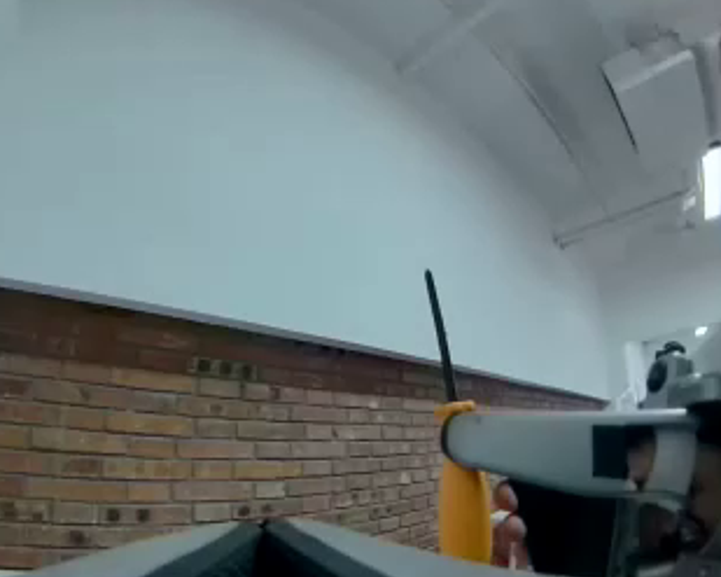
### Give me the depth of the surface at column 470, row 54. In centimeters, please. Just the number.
210.8

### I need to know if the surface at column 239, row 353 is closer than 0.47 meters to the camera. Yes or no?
No.

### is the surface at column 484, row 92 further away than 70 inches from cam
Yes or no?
Yes.

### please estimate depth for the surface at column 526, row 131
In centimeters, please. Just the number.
269.7

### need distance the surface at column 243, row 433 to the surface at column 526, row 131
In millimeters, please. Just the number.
2903

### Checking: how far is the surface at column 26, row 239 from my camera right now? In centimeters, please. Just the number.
53.7

